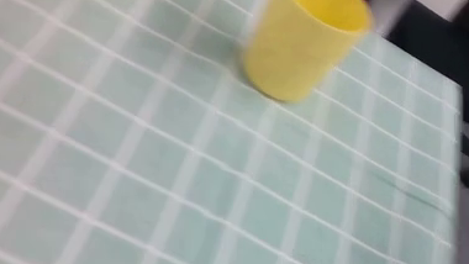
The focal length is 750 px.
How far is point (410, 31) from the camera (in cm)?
154.3
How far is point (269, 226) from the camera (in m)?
0.489
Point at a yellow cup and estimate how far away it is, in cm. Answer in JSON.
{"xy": [305, 43], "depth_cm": 52.6}
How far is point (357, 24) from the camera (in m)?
0.558
